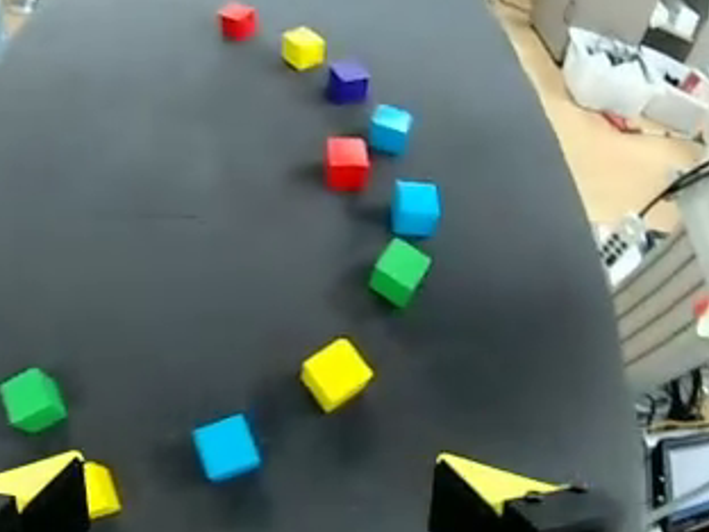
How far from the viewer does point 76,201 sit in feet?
1.172

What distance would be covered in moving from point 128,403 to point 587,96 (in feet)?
6.752

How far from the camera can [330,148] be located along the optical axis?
14.86 inches

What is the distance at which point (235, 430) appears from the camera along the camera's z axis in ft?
0.844

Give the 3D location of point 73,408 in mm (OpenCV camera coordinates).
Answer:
(-186, 96, 271)

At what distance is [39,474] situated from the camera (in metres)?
0.075

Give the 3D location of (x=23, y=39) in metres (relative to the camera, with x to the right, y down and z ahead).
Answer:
(-0.431, -0.322, 0.483)

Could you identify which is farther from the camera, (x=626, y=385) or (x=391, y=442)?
(x=626, y=385)

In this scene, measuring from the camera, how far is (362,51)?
507 millimetres

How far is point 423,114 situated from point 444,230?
14.1 cm

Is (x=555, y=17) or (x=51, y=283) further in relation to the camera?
(x=555, y=17)

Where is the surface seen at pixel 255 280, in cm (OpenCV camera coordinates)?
(-7.1, 1.1, 34.1)

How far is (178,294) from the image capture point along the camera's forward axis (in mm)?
326

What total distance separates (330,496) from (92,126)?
396 millimetres

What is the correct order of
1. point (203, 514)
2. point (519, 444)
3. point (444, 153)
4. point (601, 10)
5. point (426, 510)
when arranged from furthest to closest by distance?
1. point (601, 10)
2. point (444, 153)
3. point (519, 444)
4. point (426, 510)
5. point (203, 514)

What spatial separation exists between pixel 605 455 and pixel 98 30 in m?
0.704

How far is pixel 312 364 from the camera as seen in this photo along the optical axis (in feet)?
0.934

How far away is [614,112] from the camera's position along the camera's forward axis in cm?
181.9

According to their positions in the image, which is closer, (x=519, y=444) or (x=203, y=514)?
(x=203, y=514)

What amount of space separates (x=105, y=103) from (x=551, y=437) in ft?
1.649

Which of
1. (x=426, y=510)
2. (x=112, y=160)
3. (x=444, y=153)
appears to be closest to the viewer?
(x=426, y=510)

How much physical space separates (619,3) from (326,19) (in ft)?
5.976

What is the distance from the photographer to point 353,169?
0.376m
